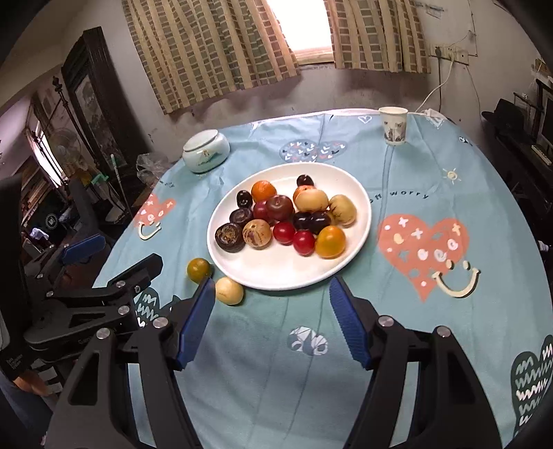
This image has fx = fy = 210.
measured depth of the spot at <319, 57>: 31.3 inches
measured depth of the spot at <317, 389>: 6.8 inches
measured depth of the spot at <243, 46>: 28.3 inches
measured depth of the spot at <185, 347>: 2.6 inches
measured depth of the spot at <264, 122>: 26.5 inches
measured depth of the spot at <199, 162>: 20.6 inches
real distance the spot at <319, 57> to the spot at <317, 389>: 47.1 inches
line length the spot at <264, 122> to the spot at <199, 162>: 11.5 inches
